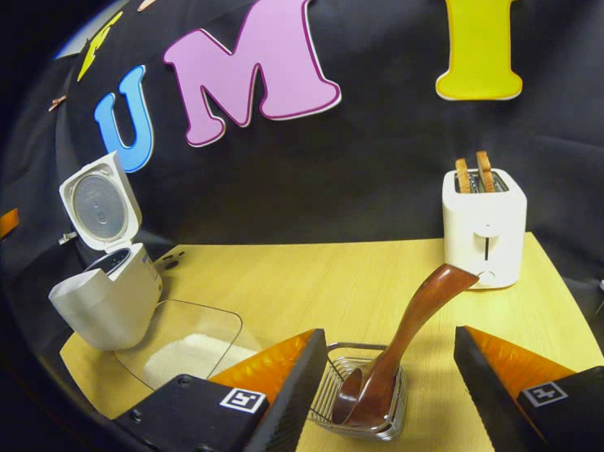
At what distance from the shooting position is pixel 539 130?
0.949 ft

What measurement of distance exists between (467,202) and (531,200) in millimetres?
248

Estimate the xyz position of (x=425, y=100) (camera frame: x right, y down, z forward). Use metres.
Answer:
(0.188, -0.239, 0.351)

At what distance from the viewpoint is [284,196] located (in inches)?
22.69

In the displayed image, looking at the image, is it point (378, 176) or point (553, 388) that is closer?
point (553, 388)

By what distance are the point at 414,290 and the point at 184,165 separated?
1.959ft

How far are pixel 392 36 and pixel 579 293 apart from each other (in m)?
0.732

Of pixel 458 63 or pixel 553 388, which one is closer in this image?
pixel 553 388

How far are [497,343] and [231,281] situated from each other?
1.880 ft

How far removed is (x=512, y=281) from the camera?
0.288 meters

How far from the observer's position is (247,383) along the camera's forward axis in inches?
3.66

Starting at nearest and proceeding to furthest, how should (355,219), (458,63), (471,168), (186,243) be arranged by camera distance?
(458,63) → (471,168) → (355,219) → (186,243)

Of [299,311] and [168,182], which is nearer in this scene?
[299,311]

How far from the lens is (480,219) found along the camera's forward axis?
0.272 meters

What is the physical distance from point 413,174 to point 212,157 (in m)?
0.429

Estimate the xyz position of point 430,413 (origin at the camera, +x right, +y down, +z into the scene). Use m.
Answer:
(0.112, 0.226, 0.183)

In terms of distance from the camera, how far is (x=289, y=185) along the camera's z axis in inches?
21.74

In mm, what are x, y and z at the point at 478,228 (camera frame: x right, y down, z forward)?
(220, 3, 276)

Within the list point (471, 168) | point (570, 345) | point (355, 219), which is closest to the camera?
point (570, 345)

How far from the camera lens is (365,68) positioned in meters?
0.345

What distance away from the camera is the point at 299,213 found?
0.595 m

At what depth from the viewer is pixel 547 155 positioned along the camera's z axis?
0.302 m

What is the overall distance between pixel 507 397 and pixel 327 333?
33.2cm
